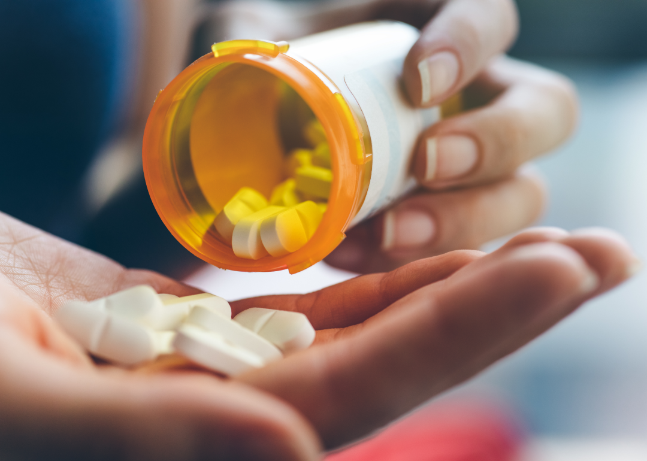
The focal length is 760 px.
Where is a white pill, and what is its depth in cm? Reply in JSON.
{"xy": [109, 333], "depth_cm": 11.8}
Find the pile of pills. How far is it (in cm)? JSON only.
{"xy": [184, 330], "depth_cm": 11.7}
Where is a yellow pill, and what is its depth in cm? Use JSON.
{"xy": [290, 229], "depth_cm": 14.3}
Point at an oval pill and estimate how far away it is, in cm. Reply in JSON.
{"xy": [233, 333], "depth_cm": 12.3}
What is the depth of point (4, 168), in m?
0.205
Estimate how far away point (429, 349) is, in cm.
10.3
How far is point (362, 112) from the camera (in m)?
0.140
